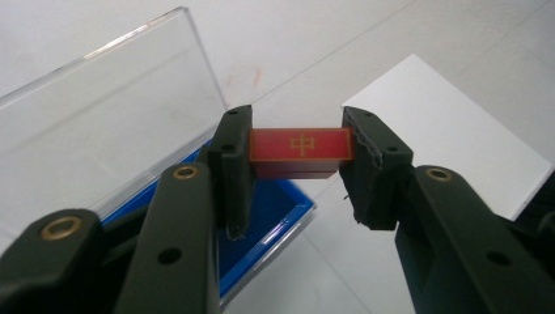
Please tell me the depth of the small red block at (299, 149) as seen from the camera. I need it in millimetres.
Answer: Roughly 99 mm from the viewpoint.
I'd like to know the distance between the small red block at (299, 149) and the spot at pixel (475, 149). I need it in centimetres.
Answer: It's about 20.8 cm.
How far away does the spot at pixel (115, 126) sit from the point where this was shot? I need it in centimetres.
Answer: Maybe 21.7 cm.
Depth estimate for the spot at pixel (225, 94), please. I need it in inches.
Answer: The spot at pixel (225, 94) sits about 9.4 in away.
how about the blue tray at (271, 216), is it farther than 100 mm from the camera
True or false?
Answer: true
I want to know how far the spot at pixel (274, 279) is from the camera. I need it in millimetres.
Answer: Depth: 182 mm.
